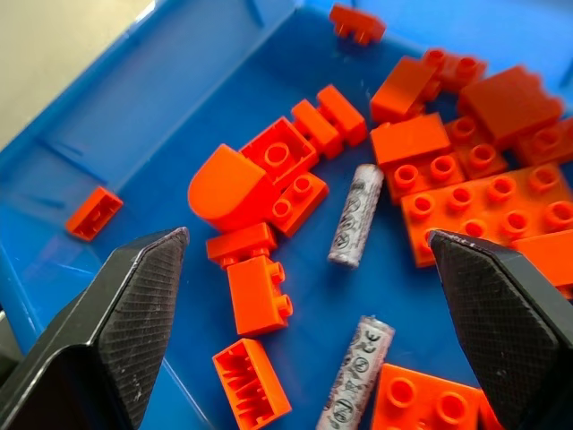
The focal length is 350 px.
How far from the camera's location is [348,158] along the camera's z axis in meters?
0.18

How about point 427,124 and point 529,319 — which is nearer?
point 529,319

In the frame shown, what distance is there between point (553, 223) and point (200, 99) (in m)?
0.19

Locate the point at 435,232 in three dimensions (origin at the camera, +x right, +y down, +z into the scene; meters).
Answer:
(0.044, 0.005, 0.101)

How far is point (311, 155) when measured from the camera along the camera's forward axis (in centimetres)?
17.1

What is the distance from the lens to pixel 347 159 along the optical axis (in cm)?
17.8

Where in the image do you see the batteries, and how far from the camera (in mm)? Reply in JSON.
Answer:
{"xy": [354, 216], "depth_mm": 153}

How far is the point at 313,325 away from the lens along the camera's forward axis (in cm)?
15.2

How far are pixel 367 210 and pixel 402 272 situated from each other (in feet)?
0.10

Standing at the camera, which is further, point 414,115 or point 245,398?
point 414,115

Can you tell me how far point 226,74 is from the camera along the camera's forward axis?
0.22 metres

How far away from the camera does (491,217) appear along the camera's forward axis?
138mm

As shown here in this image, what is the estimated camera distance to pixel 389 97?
0.554 feet

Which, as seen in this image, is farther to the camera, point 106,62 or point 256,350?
point 106,62

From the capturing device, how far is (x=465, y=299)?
0.08 m

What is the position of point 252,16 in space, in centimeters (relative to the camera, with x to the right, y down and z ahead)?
(-1.9, -12.1, 21.4)

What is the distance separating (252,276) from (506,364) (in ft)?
0.34

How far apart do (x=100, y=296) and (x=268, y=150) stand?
12.9 centimetres
